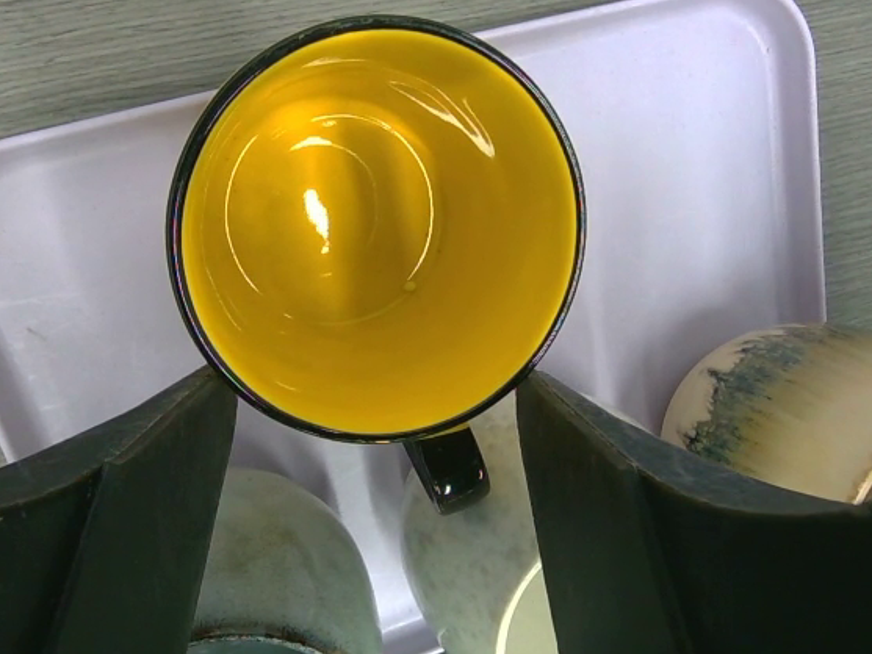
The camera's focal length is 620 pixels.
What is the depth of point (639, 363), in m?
0.249
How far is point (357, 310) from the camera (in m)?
0.189
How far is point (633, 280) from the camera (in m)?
0.240
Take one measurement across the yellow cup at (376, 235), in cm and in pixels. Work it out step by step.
Actual size ≈ 8.2 cm
Edges: (282, 423), (475, 38)
Size in the image = √((475 - 282)² + (423 - 38)²) = 431 px
